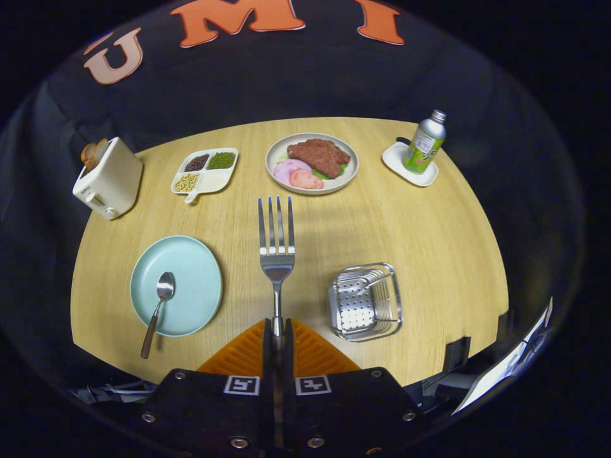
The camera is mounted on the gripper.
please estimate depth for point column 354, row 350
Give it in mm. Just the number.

269

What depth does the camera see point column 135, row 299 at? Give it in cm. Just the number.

27.7

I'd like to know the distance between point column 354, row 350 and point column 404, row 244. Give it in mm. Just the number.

227

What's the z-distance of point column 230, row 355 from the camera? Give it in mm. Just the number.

84

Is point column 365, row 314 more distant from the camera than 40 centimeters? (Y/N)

N

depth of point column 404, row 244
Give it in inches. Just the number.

13.9

